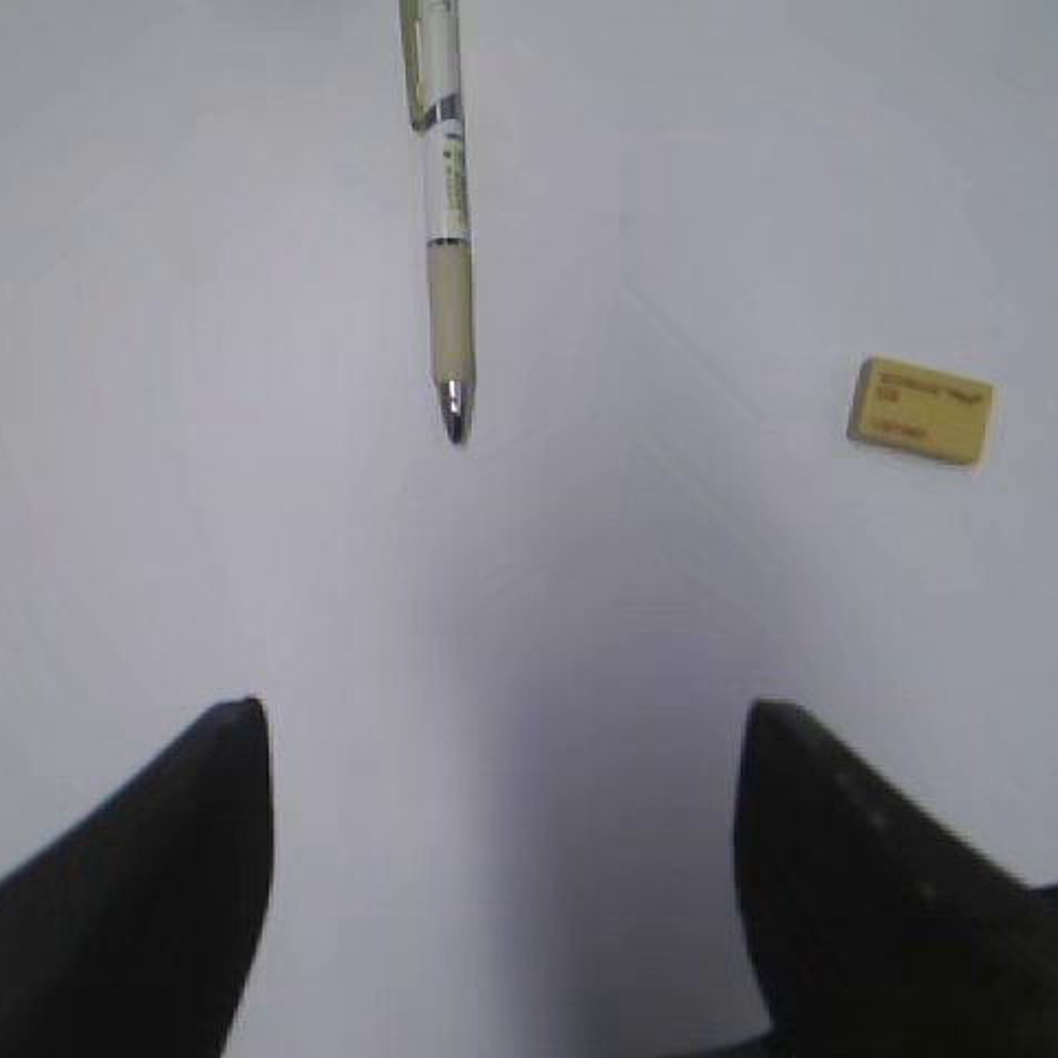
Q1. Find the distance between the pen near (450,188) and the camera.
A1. about 29.6 cm

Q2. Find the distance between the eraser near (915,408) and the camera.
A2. about 28.5 cm

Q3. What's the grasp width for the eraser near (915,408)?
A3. about 2.1 cm

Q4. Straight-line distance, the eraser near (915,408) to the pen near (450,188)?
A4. about 13.7 cm

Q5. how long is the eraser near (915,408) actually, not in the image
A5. about 3.4 cm

